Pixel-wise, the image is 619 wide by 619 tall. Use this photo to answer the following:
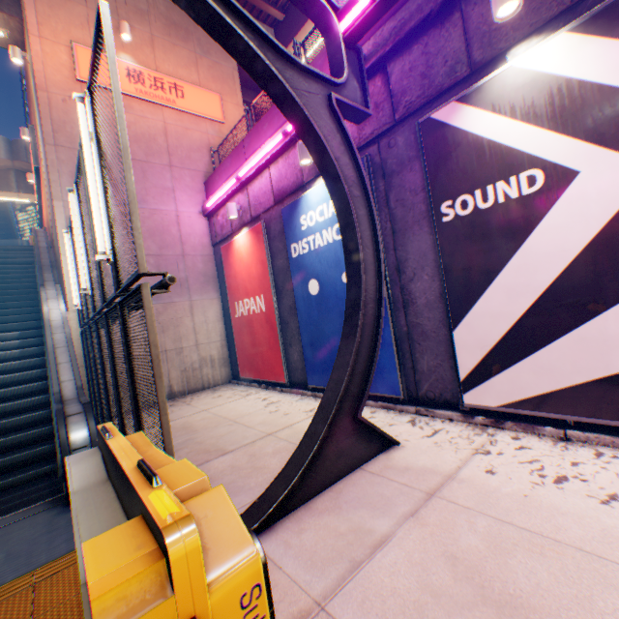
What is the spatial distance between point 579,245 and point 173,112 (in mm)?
12068

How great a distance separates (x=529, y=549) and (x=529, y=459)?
1.40 meters

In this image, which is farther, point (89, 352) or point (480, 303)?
point (89, 352)

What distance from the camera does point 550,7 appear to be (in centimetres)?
348

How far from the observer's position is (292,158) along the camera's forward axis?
7133 mm

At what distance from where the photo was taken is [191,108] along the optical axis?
10.9 meters

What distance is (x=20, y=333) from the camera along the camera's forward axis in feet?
24.8

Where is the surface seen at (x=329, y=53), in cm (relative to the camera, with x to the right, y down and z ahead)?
(29, -378, 458)

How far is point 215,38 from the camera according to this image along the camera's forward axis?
3387 mm

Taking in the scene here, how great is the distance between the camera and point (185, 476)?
54.2 inches

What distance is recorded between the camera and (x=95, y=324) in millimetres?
5520

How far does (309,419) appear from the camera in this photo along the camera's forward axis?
5.83 meters

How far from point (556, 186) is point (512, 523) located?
3.51 metres

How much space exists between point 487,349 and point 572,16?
387 centimetres

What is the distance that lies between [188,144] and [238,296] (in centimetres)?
582

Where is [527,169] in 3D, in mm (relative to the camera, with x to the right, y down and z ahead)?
(2621, -1679, 3719)

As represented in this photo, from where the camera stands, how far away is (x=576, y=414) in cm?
361

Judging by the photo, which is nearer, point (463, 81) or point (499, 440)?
point (499, 440)

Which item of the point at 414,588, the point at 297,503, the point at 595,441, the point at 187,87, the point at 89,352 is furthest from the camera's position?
the point at 187,87

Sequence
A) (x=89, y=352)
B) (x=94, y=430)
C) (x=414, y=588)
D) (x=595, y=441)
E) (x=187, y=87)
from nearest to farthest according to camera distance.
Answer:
1. (x=414, y=588)
2. (x=595, y=441)
3. (x=94, y=430)
4. (x=89, y=352)
5. (x=187, y=87)

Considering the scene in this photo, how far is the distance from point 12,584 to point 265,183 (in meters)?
7.94

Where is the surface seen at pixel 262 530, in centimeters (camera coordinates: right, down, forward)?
(-44, 209, 293)
